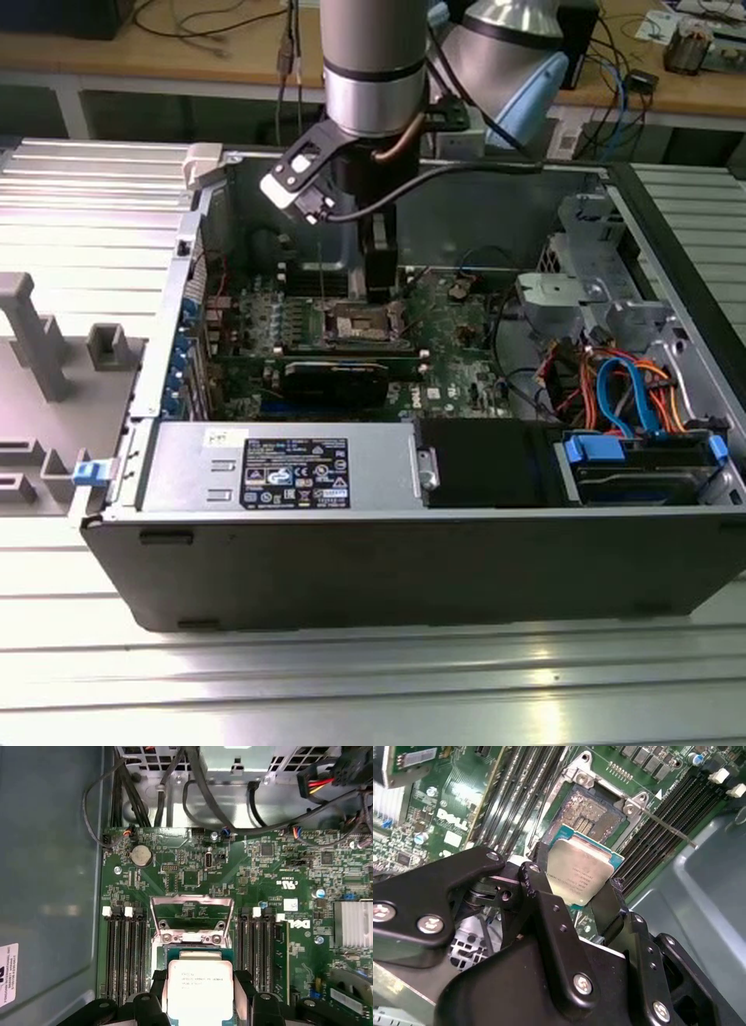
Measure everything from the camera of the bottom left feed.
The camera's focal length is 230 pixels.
I need the actual distance from the coin battery at (x=140, y=854) to the finned heatsink at (x=357, y=924), not the on-screen one. In inches, please. Tell me briefly.

It's about 8.3 in.

What's the camera depth reading for the finned heatsink at (x=357, y=924) in inches? Tell me briefly.

The finned heatsink at (x=357, y=924) sits about 8.2 in away.

How far should the jaws open to grab the coin battery at (x=140, y=854) in inches? Tell me briefly.

0.9 in or so.

Estimate how far from the lens the coin battery at (x=140, y=854) is. In inches, please. Tell me briefly.

That's 8.8 in.

